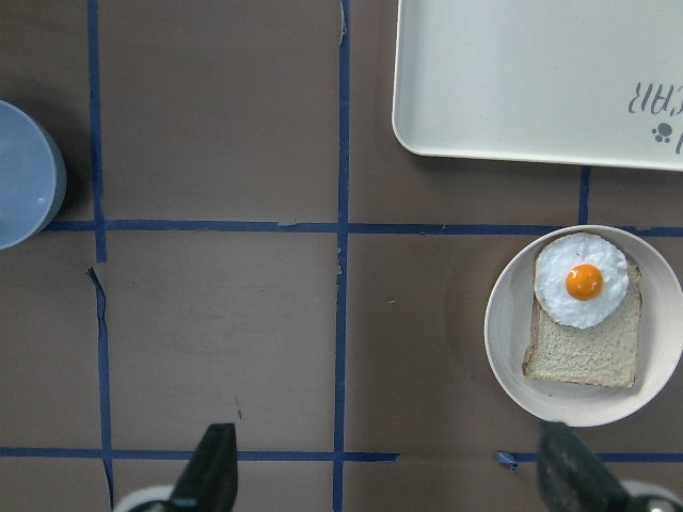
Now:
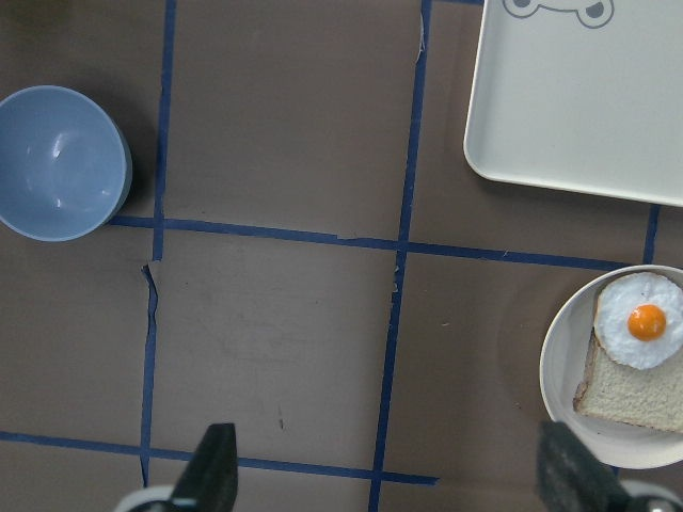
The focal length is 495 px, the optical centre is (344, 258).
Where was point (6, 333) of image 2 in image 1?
out of view
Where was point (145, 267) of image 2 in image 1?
[90, 270]
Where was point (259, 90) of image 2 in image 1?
[187, 85]
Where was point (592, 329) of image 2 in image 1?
[534, 292]
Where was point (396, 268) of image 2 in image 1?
[338, 250]
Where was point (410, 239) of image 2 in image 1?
[349, 220]
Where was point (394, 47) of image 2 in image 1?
[316, 32]
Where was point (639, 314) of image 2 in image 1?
[576, 274]
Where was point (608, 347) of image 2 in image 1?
[550, 309]
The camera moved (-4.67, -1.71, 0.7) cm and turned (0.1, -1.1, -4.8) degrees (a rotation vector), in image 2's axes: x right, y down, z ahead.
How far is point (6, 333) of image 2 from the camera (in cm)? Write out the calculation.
Same point in image 1: out of view, so can't triangulate
Estimated depth ≈ 50.1 cm
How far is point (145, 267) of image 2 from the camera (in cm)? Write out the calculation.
Same point in image 1: (90, 270)
Lens distortion: small
Corrected for the turn = (90, 270) rotated by (-0.1, 1.1, 4.8) degrees = (102, 250)
Shift in x = 102 − 145 = -43 px
Pixels from centre = 102 − 344 = -242 px
Depth = (focal length × move right − pixels from centre × move ahead) ÷ shift = (495 × (-4.67) − (-242) × 0.7) ÷ (-43) = (-2311.65 − (-169.4)) ÷ (-43) = -2142.25 ÷ (-43) = 49.8 cm
